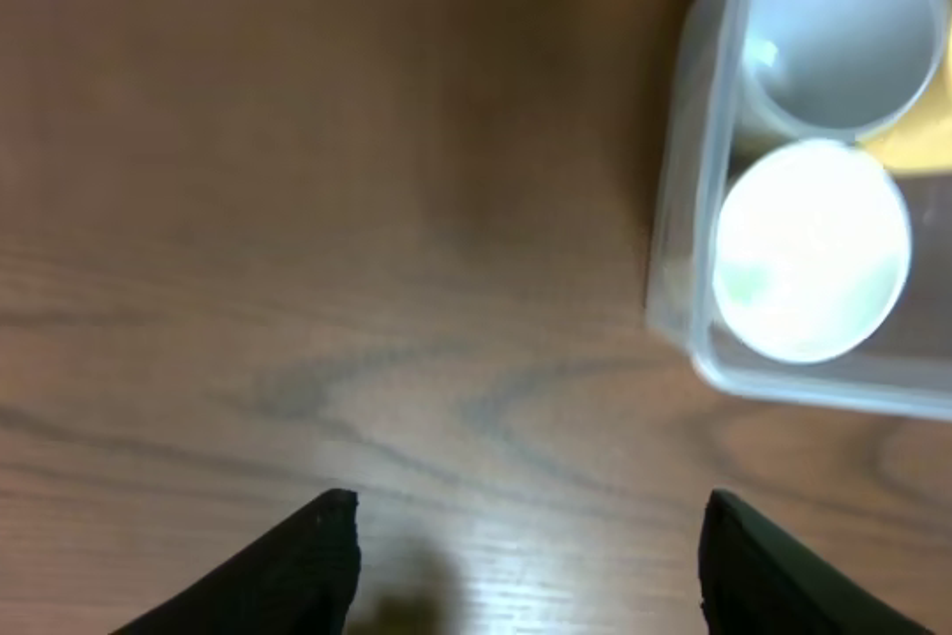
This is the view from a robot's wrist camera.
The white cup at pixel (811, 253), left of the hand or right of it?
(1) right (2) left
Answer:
1
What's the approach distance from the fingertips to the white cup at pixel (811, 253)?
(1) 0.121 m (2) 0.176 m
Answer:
1
